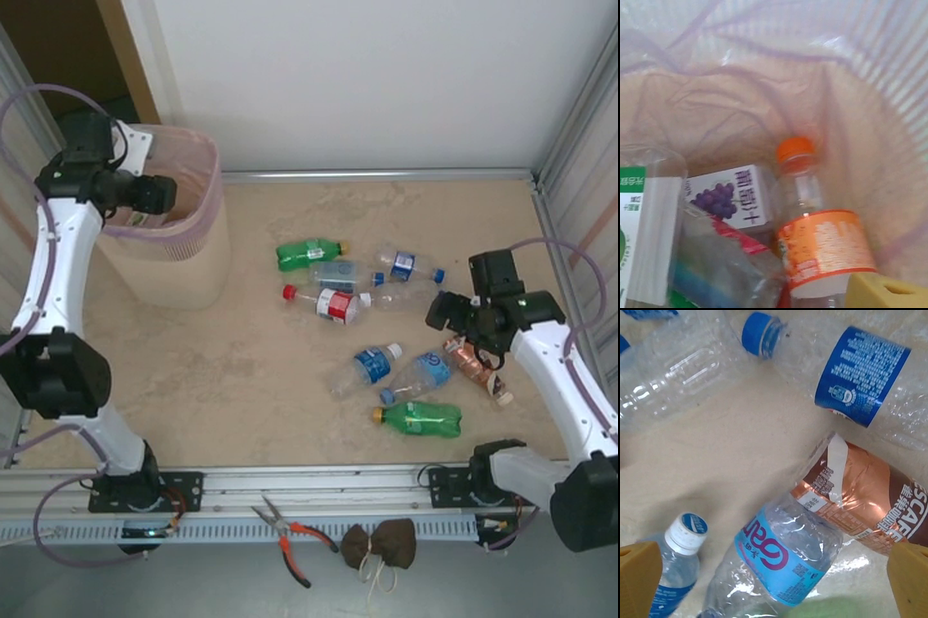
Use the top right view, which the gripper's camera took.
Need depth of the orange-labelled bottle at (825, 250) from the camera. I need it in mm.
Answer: 222 millimetres
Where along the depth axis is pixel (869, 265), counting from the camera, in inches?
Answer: 8.8 inches
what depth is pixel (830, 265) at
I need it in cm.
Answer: 21.7 centimetres
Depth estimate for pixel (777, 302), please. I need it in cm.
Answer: 24.2 centimetres
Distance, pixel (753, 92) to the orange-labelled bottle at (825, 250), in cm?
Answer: 10.9 centimetres
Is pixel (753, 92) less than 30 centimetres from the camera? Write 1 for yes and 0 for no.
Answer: 1
